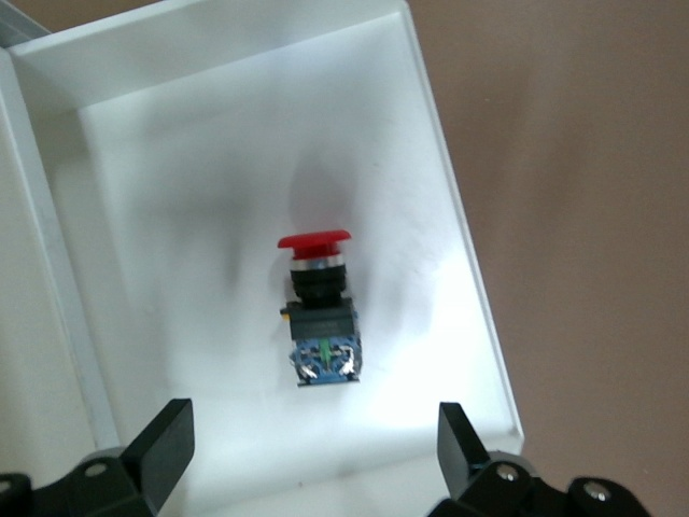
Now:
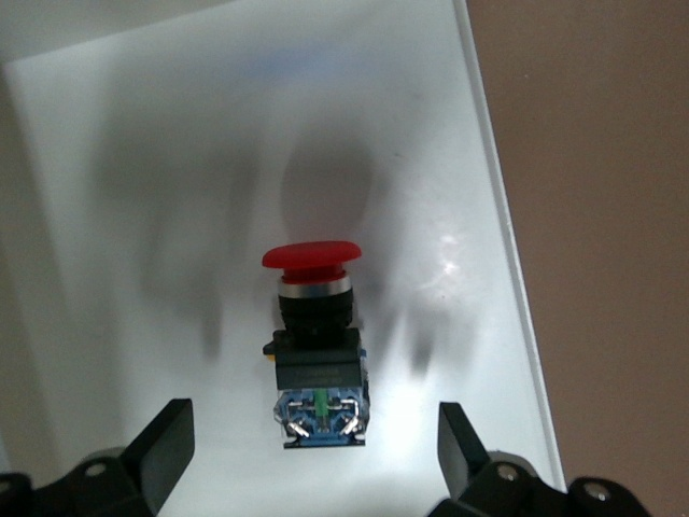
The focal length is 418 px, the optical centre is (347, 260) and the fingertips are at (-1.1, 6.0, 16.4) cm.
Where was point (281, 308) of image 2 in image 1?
[292, 280]
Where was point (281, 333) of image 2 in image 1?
[293, 303]
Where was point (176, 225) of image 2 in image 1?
[209, 226]
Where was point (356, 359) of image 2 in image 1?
[349, 314]
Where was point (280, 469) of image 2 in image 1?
[295, 404]
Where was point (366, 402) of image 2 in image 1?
[359, 348]
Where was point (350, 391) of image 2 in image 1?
[346, 339]
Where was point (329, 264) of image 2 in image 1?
[328, 244]
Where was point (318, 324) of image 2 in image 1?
[320, 289]
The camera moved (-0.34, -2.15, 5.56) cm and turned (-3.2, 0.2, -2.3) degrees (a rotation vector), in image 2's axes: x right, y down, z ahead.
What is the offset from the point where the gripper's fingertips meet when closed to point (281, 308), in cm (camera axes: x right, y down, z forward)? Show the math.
Same point in image 1: (292, 280)
Lens distortion: small
Without the rotation = (292, 280) rotated by (3.2, -0.2, 2.3) degrees = (290, 254)
Shift in y = 254 − 308 = -54 px
Pixels from centre = 254 − 260 = -6 px
Depth = (focal length × move down − pixels from centre × move ahead) ÷ shift = (418 × (-2.15) − (-6) × 5.56) ÷ (-54) = (-898.7 − (-33.36)) ÷ (-54) = -865.34 ÷ (-54) = 16.0 cm
Right of the camera = (x − centre x) × depth ÷ focal length = (281 − 347) × 16.0 ÷ 418 = -2.5 cm
Down from the camera = (y − centre y) × depth ÷ focal length = (308 − 260) × 16.0 ÷ 418 = 1.8 cm
From the fingertips = (right, down, depth) − fingertips = (-2.5, 1.8, 16.0) − (-1.1, 6.0, 16.4) = (-1.4, -4.2, -0.4) cm
Is that point where the fingertips would close? no
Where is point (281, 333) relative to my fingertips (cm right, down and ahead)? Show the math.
Same point in image 1: (293, 303)
Lens distortion: small
Without the rotation = (293, 303) rotated by (3.2, -0.2, 2.3) degrees = (291, 277)
Shift in y = 277 − 333 = -56 px
Pixels from centre = 277 − 260 = 17 px
Depth = (focal length × move down − pixels from centre × move ahead) ÷ shift = (418 × (-2.15) − 17 × 5.56) ÷ (-56) = (-898.7 − 94.52) ÷ (-56) = -993.22 ÷ (-56) = 17.7 cm
Right of the camera = (x − centre x) × depth ÷ focal length = (281 − 347) × 17.7 ÷ 418 = -2.8 cm
Down from the camera = (y − centre y) × depth ÷ focal length = (333 − 260) × 17.7 ÷ 418 = 3.1 cm
From the fingertips = (right, down, depth) − fingertips = (-2.8, 3.1, 17.7) − (-1.1, 6.0, 16.4) = (-1.7, -2.9, 1.3) cm
Is that point where the fingertips would close? no
